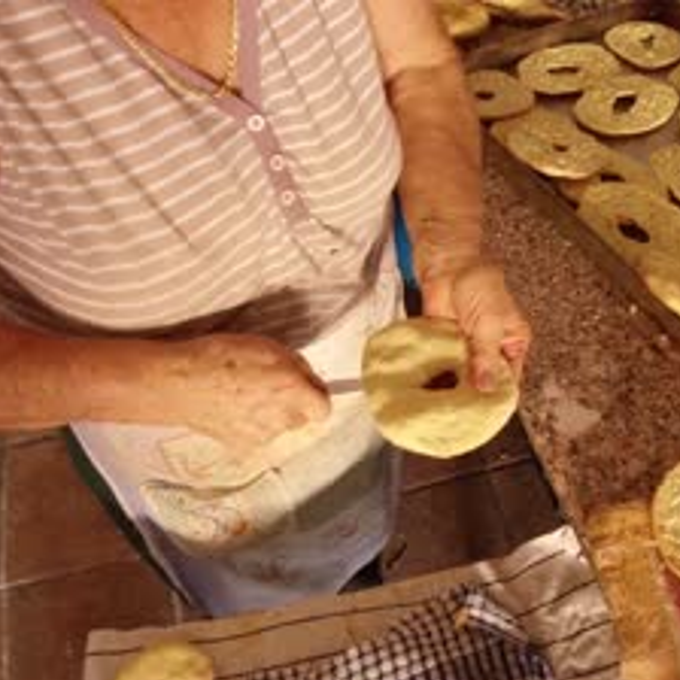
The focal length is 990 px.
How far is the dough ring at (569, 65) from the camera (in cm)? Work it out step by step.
Endpoints: (519, 79), (617, 58)
Physical size ≈ 17.9 cm
Size in pixels = √((617 - 519)² + (79 - 58)²) = 100 px
Depth = focal length · physical size / size in pixels = 990 · 17.9 / 100 = 177.2 cm
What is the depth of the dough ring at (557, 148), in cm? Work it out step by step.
Endpoints: (512, 117), (594, 176)
Physical size ≈ 16.2 cm
Size in pixels = √((594 - 512)² + (176 - 117)²) = 101 px
Depth = focal length · physical size / size in pixels = 990 · 16.2 / 101 = 158.8 cm
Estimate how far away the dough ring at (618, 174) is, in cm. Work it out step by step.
Endpoints: (554, 180), (657, 177)
Physical size ≈ 16.7 cm
Size in pixels = √((657 - 554)² + (180 - 177)²) = 103 px
Depth = focal length · physical size / size in pixels = 990 · 16.7 / 103 = 160.5 cm
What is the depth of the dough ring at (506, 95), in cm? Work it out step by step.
Endpoints: (474, 94), (535, 95)
Physical size ≈ 10.5 cm
Size in pixels = √((535 - 474)² + (95 - 94)²) = 61 px
Depth = focal length · physical size / size in pixels = 990 · 10.5 / 61 = 170.4 cm
